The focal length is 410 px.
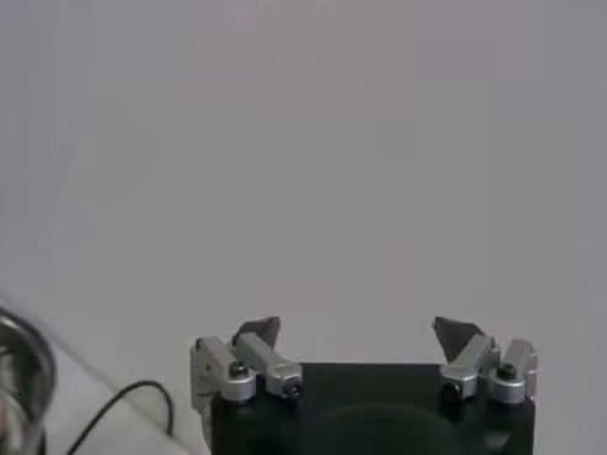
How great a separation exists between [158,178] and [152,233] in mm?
74

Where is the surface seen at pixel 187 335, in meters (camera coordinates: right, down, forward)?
(-0.148, 0.139, 0.534)

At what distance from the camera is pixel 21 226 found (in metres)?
0.728

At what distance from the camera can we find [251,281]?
476 millimetres

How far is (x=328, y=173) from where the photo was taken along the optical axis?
0.408 m

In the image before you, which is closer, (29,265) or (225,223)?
(225,223)

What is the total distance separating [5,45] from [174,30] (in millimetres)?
403

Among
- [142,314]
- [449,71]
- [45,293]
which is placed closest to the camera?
[449,71]

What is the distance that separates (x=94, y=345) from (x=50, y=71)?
43.5cm

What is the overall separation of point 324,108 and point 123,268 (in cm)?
38.5

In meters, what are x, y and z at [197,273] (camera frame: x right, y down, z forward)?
(-0.133, 0.059, 0.525)

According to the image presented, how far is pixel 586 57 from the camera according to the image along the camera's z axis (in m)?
0.282

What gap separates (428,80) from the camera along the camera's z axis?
1.140ft

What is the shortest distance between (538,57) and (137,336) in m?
0.582

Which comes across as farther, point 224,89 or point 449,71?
point 224,89

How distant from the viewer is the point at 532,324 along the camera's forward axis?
31.6 cm

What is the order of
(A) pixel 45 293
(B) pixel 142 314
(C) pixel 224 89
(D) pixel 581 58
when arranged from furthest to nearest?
1. (A) pixel 45 293
2. (B) pixel 142 314
3. (C) pixel 224 89
4. (D) pixel 581 58

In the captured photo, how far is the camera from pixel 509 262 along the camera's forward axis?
321 mm

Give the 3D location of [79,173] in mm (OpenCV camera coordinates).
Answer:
(-339, -82, 646)

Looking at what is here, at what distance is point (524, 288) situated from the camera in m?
0.316

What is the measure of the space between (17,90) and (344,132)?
625 mm

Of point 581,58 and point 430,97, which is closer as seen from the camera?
point 581,58

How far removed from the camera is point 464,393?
0.139 metres
